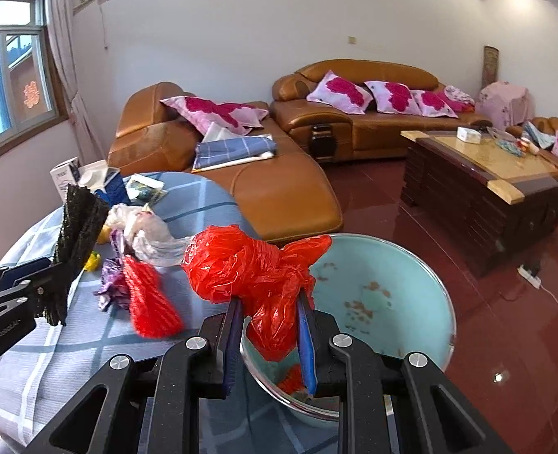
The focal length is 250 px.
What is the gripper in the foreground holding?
A red plastic bag
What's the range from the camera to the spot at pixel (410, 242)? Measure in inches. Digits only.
45.7
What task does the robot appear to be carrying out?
It seems to be dropping bags into a round container.
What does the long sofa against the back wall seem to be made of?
It seems to be covered in brown leather.
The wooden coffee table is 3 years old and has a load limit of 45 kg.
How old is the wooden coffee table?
The wooden coffee table is 3 years old.
